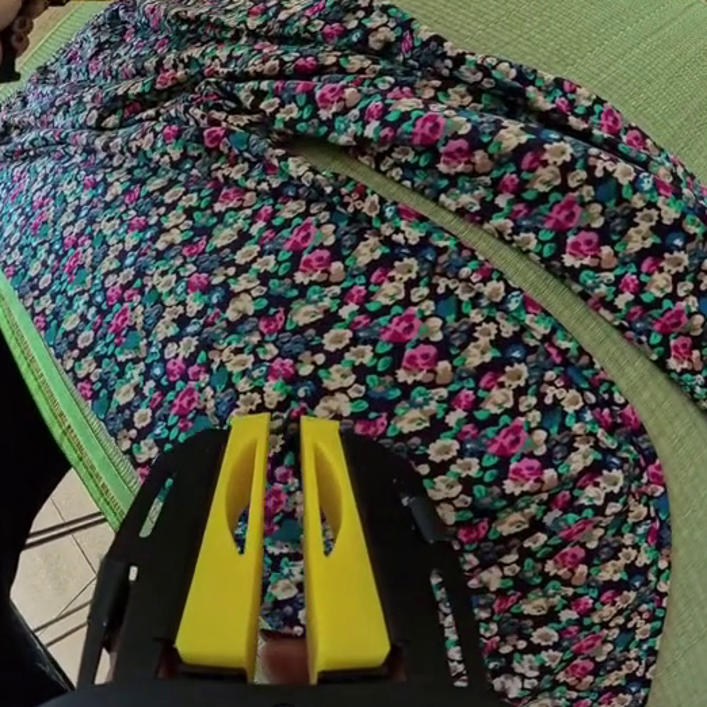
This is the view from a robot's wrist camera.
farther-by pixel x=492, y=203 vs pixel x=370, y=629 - 10.4 centimetres.
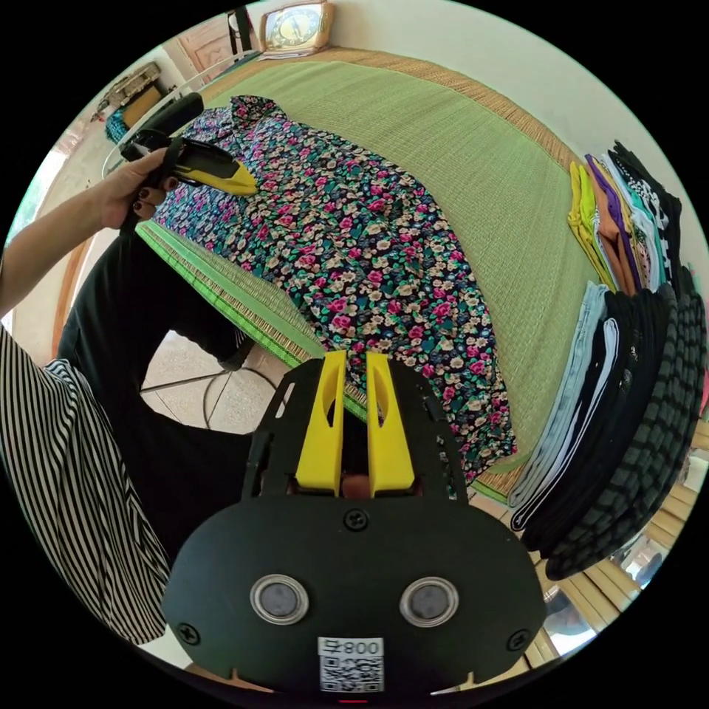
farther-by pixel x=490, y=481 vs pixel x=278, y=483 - 14.0 centimetres.
